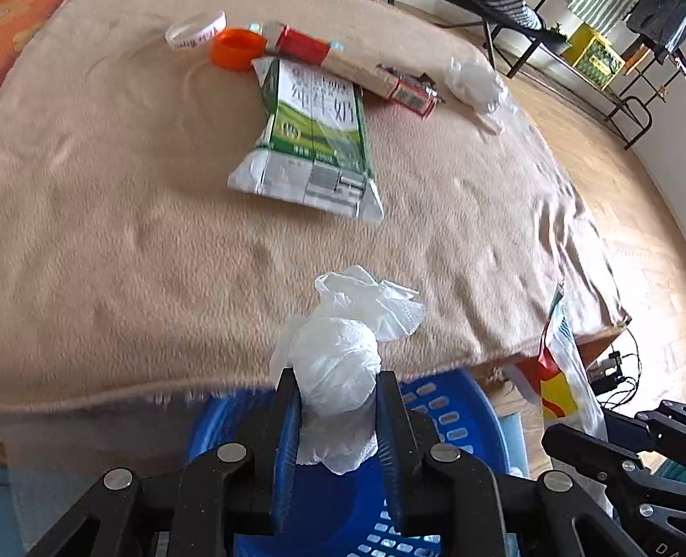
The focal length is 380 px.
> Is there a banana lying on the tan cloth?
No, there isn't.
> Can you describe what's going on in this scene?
A black two-fingered gripper holds a crumpled white wad above a blue basket with holes in its sides. Behind it, a surface covered with a tan cloth holds a green and white packet, a red and beige package, an orange round item and other bits. A wooden floor and some dark-framed furniture are visible at the upper right.
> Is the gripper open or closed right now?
It is partly closed, with its fingers around a crumpled white object.
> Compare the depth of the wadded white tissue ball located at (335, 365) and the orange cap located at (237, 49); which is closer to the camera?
The wadded white tissue ball
